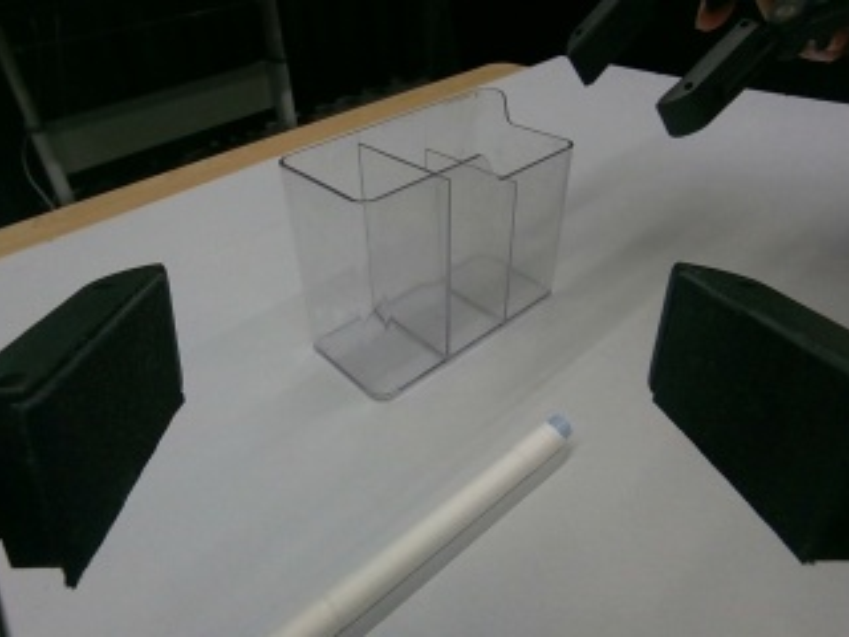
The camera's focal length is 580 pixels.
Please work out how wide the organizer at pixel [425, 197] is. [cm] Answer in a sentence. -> The physical width of the organizer at pixel [425, 197] comes out to 13.4 cm.
